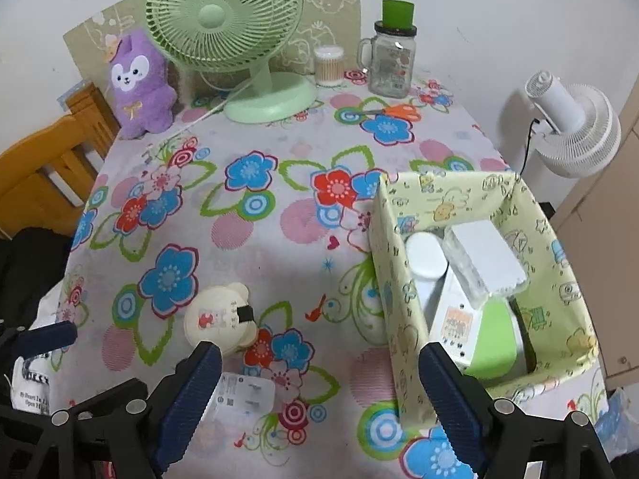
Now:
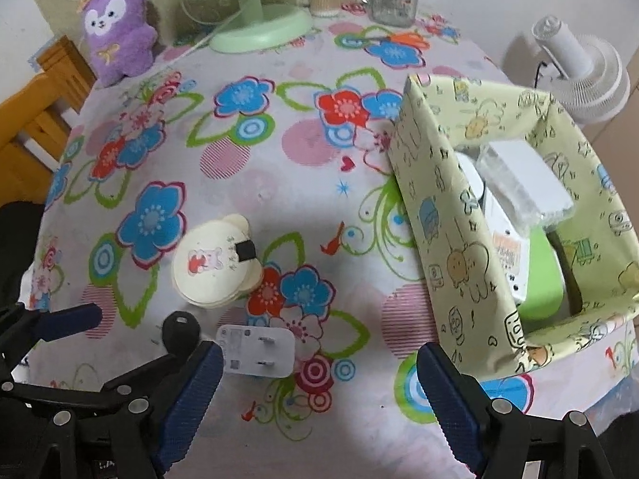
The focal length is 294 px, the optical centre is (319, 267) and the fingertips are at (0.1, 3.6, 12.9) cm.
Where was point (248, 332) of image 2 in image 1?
[241, 379]
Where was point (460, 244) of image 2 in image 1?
[402, 324]
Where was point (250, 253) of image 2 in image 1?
[249, 316]
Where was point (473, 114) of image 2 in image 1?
[439, 201]
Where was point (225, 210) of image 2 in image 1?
[230, 278]
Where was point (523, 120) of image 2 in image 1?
[490, 200]
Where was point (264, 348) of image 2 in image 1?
[253, 392]
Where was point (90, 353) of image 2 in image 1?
[110, 381]
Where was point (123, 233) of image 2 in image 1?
[144, 286]
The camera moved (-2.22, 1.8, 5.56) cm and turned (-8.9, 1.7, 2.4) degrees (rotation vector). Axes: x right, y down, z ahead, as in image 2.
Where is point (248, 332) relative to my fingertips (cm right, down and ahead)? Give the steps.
In image 1: (241, 379)
Lens distortion: small
Corrected for the turn = (241, 379) rotated by (8.9, -1.7, -2.4) degrees = (239, 333)
Disparity in x = 239 - 248 = -9 px, too small to triangulate
Estimated depth: about 15.9 cm
Right of the camera: about -4.0 cm
Down from the camera: about 3.6 cm
From the fingertips = (right, down, depth) - fingertips = (-4.0, 3.6, 15.9) - (0.1, 3.6, 12.9) = (-4.1, 0.0, 3.0) cm
Would the fingertips close on that exact spot? no
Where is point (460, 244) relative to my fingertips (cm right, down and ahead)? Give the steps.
In image 1: (402, 324)
Lens distortion: too large to triangulate
Estimated depth: about 14.2 cm
Right of the camera: about 7.5 cm
Down from the camera: about -1.2 cm
From the fingertips = (right, down, depth) - fingertips = (7.5, -1.2, 14.2) - (0.1, 3.6, 12.9) = (7.4, -4.8, 1.3) cm
Would the fingertips close on that exact spot? no
